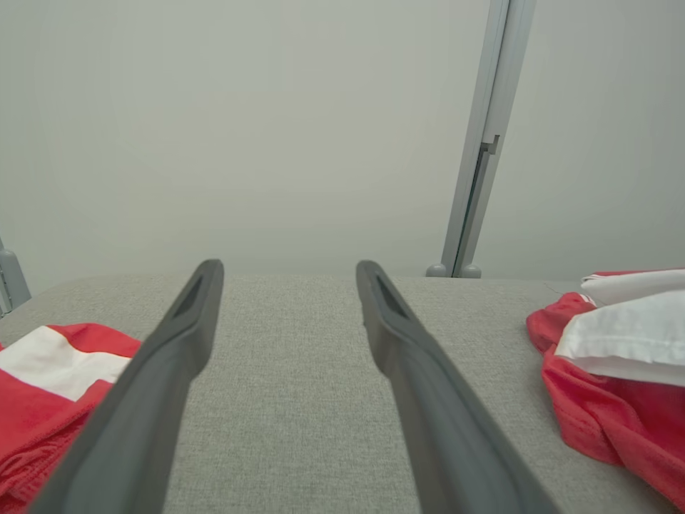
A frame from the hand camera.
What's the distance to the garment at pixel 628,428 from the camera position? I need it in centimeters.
21.8 cm

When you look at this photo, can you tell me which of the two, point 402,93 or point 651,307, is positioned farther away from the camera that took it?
point 402,93

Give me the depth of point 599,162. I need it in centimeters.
68.2 cm

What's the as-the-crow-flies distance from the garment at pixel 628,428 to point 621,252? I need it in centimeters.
69.3 cm

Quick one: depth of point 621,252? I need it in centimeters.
77.0 cm

